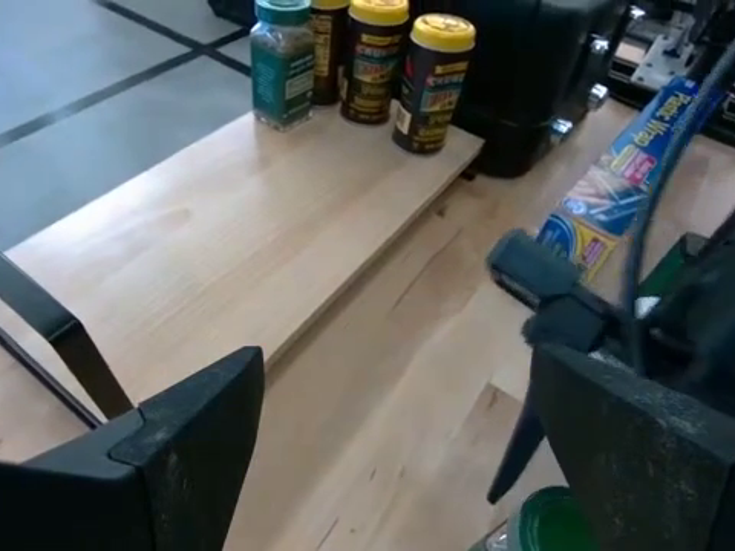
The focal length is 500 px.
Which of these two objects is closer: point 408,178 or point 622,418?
point 622,418

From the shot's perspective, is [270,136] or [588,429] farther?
[270,136]

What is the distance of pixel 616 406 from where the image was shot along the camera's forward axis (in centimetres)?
7.8

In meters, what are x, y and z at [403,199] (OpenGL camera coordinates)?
(0.029, 0.063, -0.417)

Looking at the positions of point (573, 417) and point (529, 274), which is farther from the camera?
point (529, 274)

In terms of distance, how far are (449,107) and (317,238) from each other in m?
0.169

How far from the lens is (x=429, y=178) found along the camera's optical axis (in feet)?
1.444

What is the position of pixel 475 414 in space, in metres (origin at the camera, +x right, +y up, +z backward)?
(0.075, -0.097, -0.348)

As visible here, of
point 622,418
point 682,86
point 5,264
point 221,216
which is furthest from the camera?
point 682,86

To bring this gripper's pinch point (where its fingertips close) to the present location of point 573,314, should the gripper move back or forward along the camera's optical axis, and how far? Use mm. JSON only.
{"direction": "forward", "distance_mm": 86}

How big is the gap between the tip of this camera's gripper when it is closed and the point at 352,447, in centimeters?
23.1

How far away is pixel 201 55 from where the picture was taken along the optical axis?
230.1cm

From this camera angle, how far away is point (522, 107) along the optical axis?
18.48 inches

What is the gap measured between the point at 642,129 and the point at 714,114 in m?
0.219

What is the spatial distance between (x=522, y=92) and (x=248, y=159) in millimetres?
255

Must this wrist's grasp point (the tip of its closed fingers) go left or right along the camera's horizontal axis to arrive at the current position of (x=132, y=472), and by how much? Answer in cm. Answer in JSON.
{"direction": "left", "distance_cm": 3.2}

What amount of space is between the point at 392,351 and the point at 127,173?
1.624 m

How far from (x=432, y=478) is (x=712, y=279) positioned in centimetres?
20.0

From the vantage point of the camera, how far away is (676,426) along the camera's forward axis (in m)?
0.068

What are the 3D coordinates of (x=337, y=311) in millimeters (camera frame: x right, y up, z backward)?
(-24, -28, -389)

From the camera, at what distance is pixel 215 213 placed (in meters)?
0.380

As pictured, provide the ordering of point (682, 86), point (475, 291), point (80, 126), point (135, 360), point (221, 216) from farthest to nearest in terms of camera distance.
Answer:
point (80, 126) → point (682, 86) → point (475, 291) → point (221, 216) → point (135, 360)

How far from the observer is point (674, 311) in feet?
0.627

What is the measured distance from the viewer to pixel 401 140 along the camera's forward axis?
0.457 meters

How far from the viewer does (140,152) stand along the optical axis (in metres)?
1.778

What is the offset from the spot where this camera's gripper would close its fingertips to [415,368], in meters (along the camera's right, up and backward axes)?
(0.030, -0.048, -0.256)

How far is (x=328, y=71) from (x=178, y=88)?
1901 millimetres
